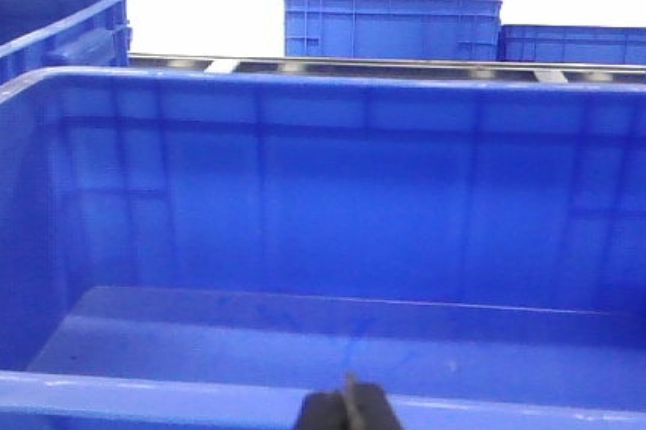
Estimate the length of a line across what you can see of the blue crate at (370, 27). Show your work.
Physical span: about 42.2 cm
Edge pixels: (285, 25), (498, 30)
Span in the image = sqrt((498 - 285)^2 + (30 - 25)^2) = 213 px
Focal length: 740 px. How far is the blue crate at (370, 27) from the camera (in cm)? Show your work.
Depth = focal length * physical span / span in the image = 740 * 42.2 / 213 = 146.6 cm
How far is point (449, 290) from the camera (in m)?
0.520
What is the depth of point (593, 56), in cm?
177.5
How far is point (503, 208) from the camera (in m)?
0.490
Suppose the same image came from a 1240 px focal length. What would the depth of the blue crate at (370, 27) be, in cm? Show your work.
Depth = focal length * physical span / span in the image = 1240 * 42.2 / 213 = 245.7 cm
